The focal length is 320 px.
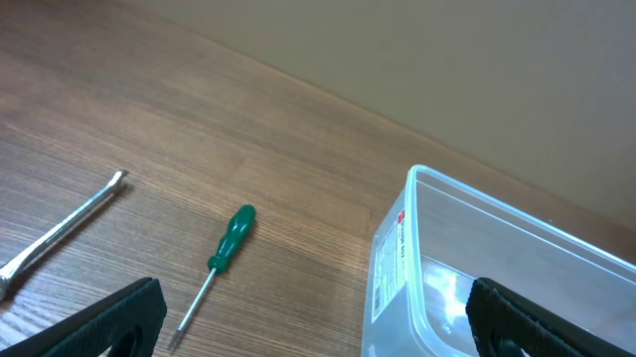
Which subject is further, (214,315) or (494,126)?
(494,126)

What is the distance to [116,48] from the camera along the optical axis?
0.45 metres

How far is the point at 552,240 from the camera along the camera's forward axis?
32.0cm

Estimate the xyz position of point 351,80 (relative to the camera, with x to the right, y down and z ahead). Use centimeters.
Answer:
(6.0, -18.4, 60.0)

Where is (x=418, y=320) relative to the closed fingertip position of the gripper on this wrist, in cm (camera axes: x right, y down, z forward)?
(5.8, 4.8, 8.9)

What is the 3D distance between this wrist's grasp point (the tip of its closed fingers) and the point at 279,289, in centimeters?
18.7

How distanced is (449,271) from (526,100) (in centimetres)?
39.2

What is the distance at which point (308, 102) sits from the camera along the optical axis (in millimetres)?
550

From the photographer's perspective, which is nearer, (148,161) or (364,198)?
(148,161)

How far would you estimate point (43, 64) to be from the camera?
1.199ft

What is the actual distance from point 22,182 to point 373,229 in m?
0.32

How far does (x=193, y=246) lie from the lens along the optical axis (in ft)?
0.88

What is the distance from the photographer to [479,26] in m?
0.52

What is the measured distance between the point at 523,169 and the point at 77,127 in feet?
2.42

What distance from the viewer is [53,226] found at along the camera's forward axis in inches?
9.31

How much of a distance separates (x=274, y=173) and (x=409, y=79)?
0.34 m

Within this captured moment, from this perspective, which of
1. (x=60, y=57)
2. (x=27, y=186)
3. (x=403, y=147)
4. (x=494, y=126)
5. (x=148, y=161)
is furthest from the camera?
(x=494, y=126)

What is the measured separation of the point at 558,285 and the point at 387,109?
0.39m

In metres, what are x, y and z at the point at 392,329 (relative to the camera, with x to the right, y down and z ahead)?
(0.048, 0.100, 0.212)

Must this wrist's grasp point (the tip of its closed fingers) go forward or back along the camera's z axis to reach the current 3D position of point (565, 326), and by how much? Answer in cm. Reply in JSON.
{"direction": "back", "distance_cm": 3.1}

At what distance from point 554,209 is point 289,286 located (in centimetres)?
58.8

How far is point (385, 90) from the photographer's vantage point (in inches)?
23.66

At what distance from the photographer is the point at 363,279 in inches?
12.29

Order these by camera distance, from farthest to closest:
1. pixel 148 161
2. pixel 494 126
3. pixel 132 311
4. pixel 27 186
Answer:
pixel 494 126 → pixel 148 161 → pixel 27 186 → pixel 132 311

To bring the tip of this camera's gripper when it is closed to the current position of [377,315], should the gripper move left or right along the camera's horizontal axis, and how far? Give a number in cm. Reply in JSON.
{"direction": "right", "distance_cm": 4.6}

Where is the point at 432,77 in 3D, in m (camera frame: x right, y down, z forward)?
(0.204, -0.182, 0.576)

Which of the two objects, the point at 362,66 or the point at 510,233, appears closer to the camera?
the point at 510,233
